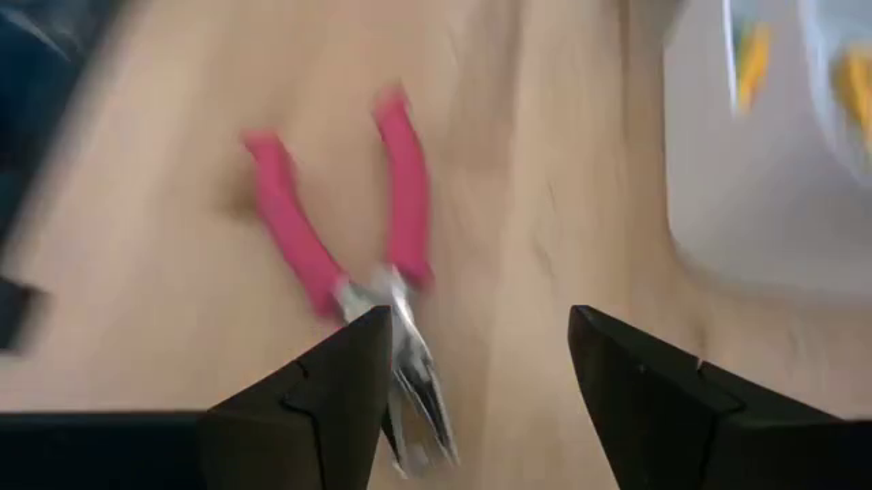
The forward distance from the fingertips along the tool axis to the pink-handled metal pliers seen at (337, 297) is 4.3 cm.
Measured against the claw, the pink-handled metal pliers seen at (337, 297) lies left.
